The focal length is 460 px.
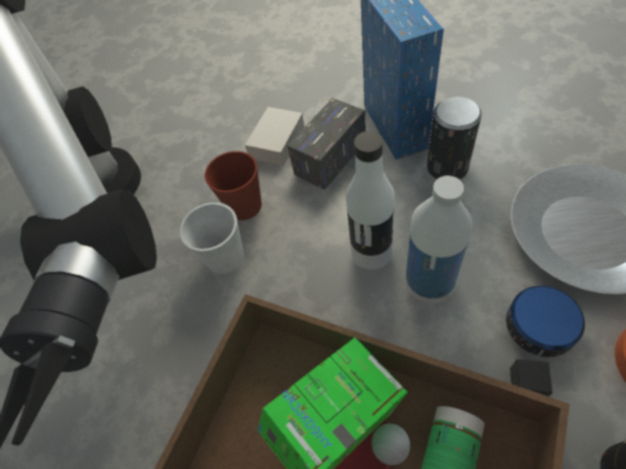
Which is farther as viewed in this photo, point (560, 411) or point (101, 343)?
point (101, 343)

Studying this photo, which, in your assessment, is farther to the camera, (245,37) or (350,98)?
(245,37)

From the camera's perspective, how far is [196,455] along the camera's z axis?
0.555 m

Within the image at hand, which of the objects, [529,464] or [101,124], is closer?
[529,464]

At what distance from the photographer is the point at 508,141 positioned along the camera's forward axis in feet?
2.519

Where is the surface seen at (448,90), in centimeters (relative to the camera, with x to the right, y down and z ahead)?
(25.0, -26.6, 85.1)

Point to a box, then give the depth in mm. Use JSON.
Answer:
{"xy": [400, 71], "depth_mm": 627}

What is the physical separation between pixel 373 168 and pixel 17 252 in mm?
621

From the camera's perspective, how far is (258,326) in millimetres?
636

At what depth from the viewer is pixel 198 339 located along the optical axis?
25.21 inches

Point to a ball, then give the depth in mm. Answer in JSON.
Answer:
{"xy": [390, 444], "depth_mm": 470}

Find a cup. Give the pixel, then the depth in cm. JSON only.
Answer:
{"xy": [233, 177], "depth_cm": 74.1}

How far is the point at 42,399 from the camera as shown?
0.392 meters

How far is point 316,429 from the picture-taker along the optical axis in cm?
43.8

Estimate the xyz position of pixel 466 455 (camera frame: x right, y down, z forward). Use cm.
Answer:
(15.8, 22.9, 47.7)

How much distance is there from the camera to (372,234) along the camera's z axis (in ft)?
1.927

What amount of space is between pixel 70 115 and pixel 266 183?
12.02 inches

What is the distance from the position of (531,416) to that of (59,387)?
602 millimetres

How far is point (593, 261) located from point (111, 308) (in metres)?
0.688

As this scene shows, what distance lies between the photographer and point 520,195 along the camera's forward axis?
2.230 feet
